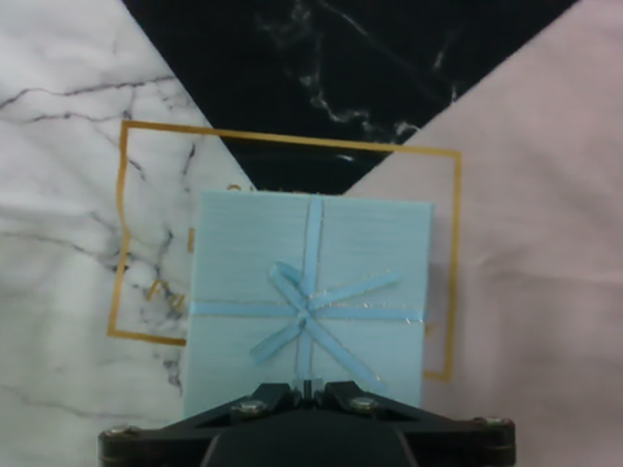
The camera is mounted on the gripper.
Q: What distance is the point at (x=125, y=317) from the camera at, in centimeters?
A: around 44.5 cm
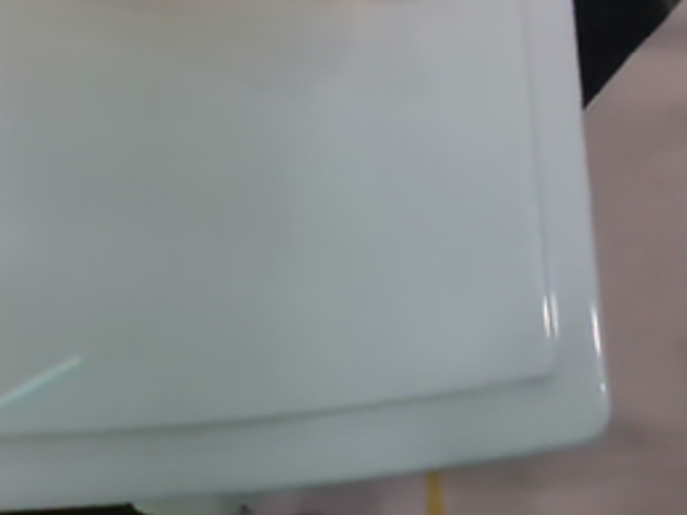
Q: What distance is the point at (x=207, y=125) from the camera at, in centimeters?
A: around 23.6 cm
